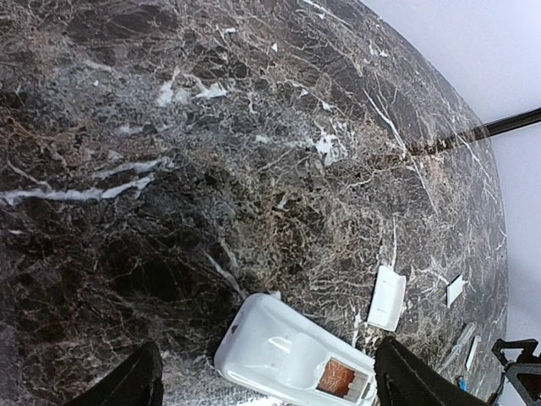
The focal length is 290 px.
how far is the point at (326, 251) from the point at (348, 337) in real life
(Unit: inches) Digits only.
3
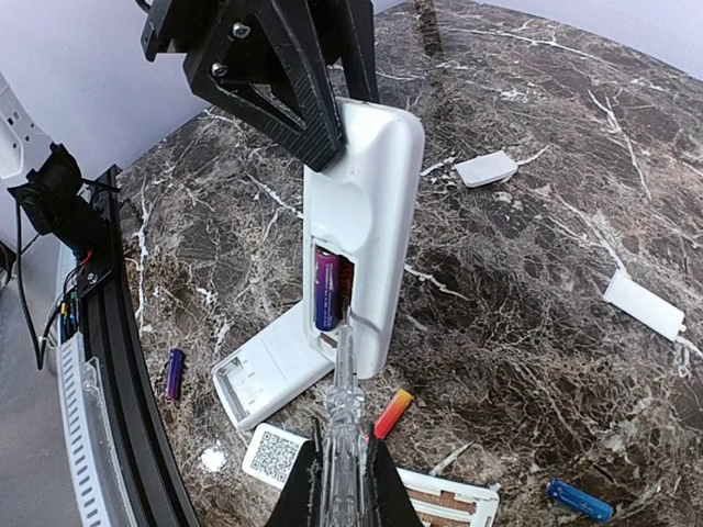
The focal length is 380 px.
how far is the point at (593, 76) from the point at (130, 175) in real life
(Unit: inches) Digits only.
26
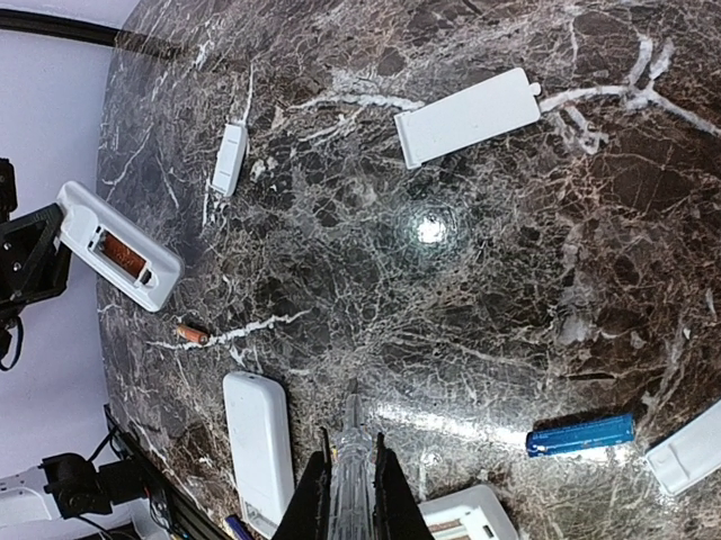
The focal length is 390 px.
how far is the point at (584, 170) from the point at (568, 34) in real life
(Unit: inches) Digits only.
2
